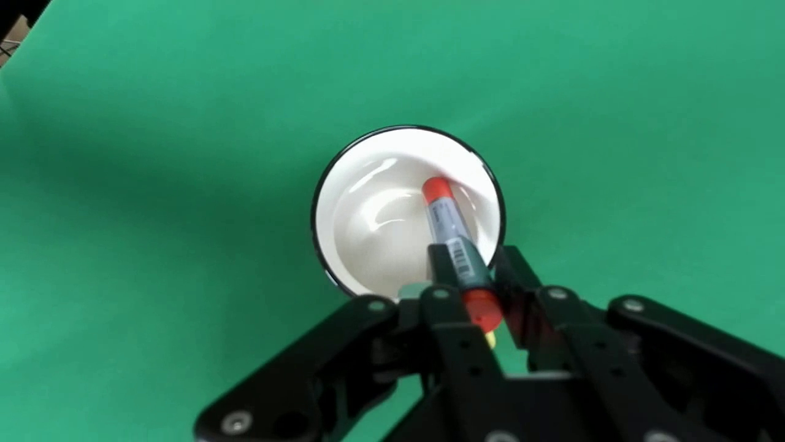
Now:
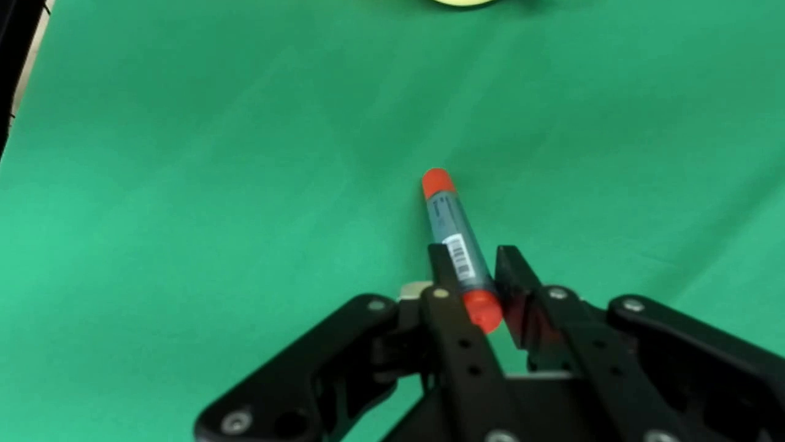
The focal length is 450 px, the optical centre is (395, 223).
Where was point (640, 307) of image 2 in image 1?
on the gripper
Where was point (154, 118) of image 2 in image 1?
[35, 298]
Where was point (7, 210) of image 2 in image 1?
out of view
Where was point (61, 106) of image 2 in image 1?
out of view
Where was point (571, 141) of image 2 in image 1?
out of view
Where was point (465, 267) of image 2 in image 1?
moved
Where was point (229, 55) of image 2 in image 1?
[136, 255]
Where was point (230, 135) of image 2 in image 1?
[104, 352]
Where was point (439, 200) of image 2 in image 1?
moved
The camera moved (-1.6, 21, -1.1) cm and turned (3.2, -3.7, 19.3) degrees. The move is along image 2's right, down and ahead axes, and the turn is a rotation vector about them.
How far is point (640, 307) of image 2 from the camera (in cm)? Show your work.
Same point in image 1: it moves with the camera, so can't triangulate
Depth by eye ≈ 11.9 cm
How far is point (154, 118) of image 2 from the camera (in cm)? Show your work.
Same point in image 1: (35, 298)
Lens distortion: small
With the camera's turn undone = (35, 298) rotated by (-3.2, 3.7, -19.3) degrees = (121, 427)
Disparity in y = 427 - 118 = 309 px
Pixels from centre = 427 - 223 = 204 px
Depth = (focal length · move down - pixels from centre · move ahead) / disparity = (450 · 21 - 204 · (-1.1)) / 309 = (9450 - (-224.4)) / 309 = 9674.4 / 309 = 31.3 cm
